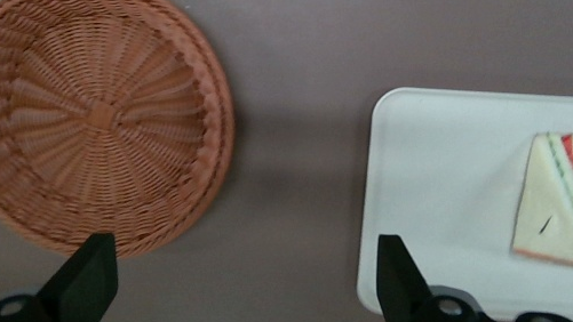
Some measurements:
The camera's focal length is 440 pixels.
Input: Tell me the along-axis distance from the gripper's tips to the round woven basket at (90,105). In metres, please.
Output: 0.321m more.
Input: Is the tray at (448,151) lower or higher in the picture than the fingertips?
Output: The tray at (448,151) is higher in the picture.
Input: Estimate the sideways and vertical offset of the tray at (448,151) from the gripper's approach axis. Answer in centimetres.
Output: The alignment correction needed for the tray at (448,151) in the end effector's frame is 19.8cm to the right and 6.2cm down.
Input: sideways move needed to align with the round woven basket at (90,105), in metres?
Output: It's 0.195m to the left.
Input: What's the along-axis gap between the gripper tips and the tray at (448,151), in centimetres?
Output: I'd say 32.3cm.
